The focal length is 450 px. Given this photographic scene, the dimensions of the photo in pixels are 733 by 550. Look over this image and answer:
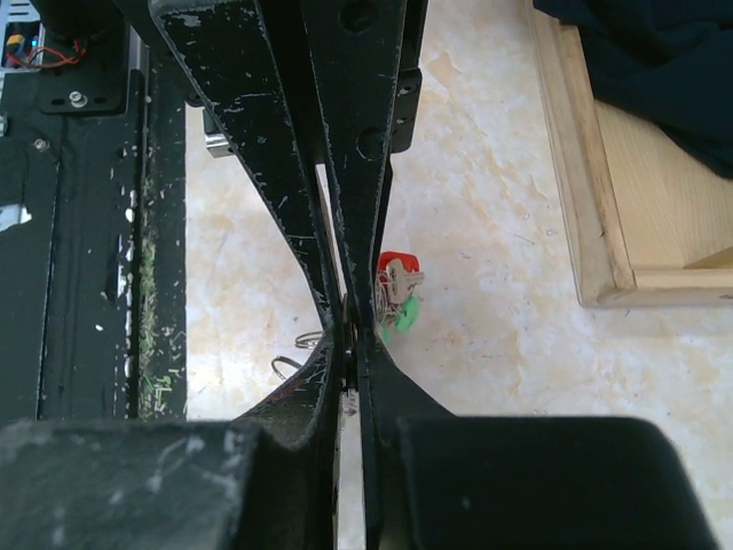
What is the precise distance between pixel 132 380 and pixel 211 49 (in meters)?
0.311

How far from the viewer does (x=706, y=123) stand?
385 mm

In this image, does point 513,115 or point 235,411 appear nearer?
point 235,411

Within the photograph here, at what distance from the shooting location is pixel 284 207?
127mm

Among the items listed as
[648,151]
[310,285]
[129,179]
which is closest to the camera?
[310,285]

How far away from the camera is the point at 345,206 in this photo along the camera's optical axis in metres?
0.127

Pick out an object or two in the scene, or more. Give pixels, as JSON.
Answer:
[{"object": "keys", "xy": [395, 296]}]

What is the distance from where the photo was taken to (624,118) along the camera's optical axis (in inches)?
16.56

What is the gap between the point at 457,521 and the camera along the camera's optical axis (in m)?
0.035

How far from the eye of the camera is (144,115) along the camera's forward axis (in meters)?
0.404

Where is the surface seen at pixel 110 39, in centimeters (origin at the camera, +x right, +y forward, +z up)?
(-23.5, 40.8, 22.0)

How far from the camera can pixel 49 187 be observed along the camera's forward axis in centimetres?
36.8

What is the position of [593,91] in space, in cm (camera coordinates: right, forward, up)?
(21.2, 41.4, 17.5)

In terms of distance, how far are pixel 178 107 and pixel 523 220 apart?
328 mm

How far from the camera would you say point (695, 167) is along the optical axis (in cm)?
41.0

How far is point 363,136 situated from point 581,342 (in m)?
0.316

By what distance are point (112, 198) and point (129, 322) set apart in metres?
0.108

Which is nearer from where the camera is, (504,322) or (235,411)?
(235,411)
